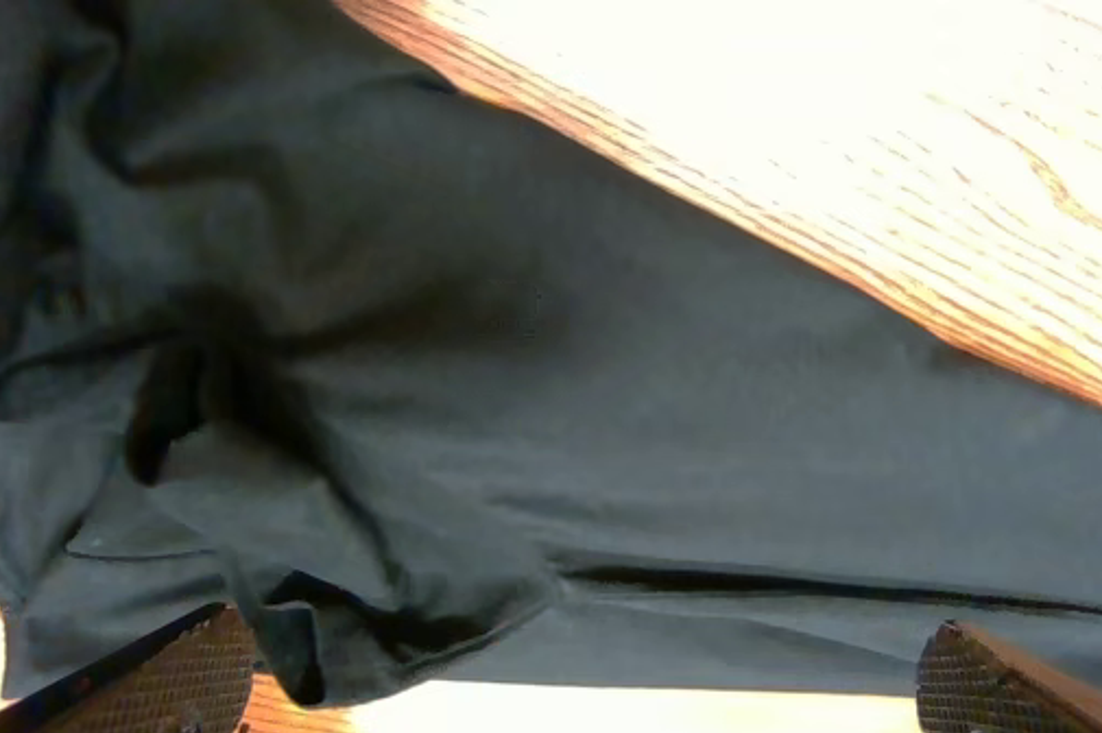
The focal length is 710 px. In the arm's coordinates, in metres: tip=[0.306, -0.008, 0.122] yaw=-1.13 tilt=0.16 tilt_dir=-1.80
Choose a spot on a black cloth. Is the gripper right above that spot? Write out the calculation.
Black cloth: at (365, 380)
Where the gripper would land: (533, 273)
Error right in the image: about -0.052 m
Error up in the image: about -0.031 m
Image right, in the arm's axes = (cos(yaw), sin(yaw)) = (cos(-1.13), sin(-1.13)) = (0.427, -0.904)
Image up, in the arm's axes = (-sin(yaw), cos(yaw)) = (0.904, 0.427)
Move = error right * image right + error up * image up = -0.052 * (0.427, -0.904) + (-0.031) * (0.904, 0.427) = (-0.050, 0.034) m
Target = tip + move = (0.306, -0.008) + (-0.050, 0.034) = (0.256, 0.026) m
Length of the move = sqrt((-0.050)^2 + 0.034^2) = 0.060 m
Lined up (within 0.02 m)? 0.060 >= 0.02, so no
